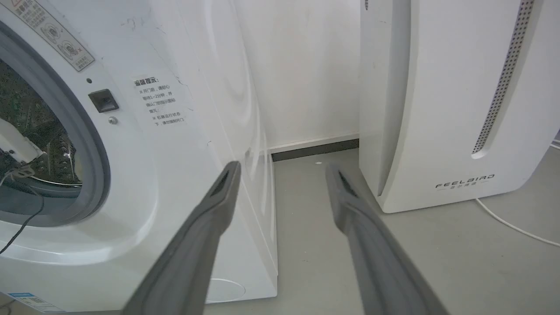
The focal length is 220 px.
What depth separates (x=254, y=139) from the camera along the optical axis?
1.715 ft

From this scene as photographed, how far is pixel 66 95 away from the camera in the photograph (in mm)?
215

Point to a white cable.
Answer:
(511,225)

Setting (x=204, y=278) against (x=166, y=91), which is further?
(x=166, y=91)

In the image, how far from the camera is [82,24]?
16.3cm

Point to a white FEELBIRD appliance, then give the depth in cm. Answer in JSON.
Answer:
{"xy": [437, 109], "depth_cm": 39.1}

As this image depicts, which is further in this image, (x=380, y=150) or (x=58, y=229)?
(x=380, y=150)

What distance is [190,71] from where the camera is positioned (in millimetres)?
207

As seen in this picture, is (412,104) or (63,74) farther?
(412,104)

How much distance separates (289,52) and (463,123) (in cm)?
48.2

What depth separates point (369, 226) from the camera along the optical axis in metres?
0.075

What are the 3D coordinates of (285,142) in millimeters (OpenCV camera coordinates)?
(22, -58, 840)

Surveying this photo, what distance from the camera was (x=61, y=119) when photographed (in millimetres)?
225

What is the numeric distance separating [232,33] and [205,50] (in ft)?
0.863

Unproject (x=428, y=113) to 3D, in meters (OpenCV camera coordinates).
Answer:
(0.277, -0.082, 0.395)

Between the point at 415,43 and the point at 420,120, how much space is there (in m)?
0.141

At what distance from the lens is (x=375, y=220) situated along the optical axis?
78 millimetres

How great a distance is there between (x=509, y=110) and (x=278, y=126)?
1.986ft

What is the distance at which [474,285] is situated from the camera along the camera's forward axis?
0.421m
